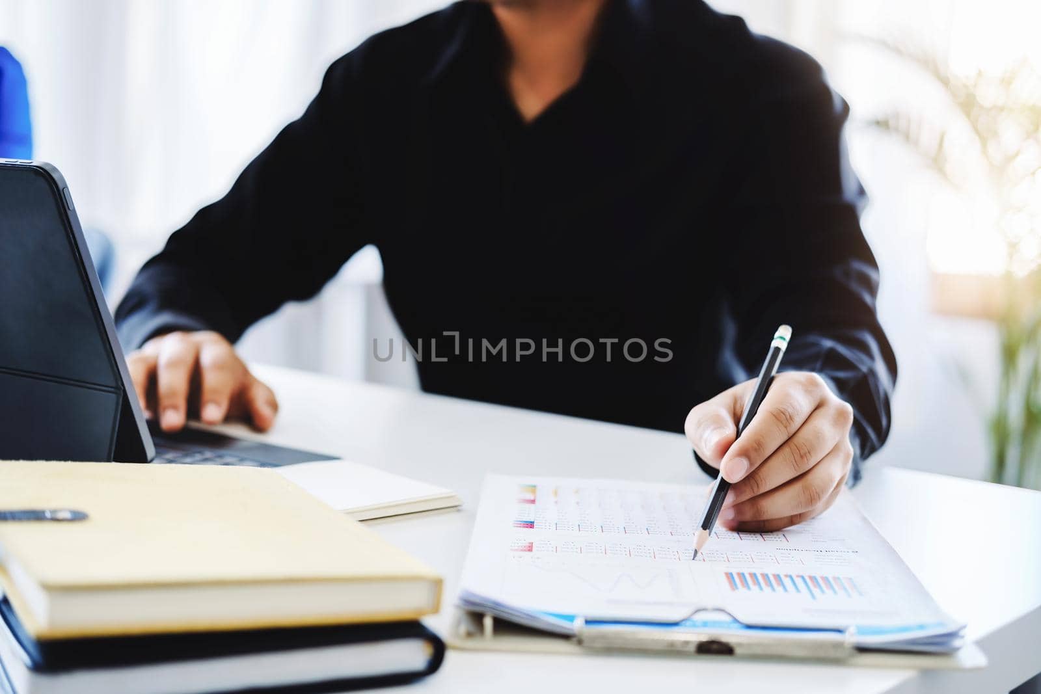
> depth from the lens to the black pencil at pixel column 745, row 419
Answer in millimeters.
752 mm
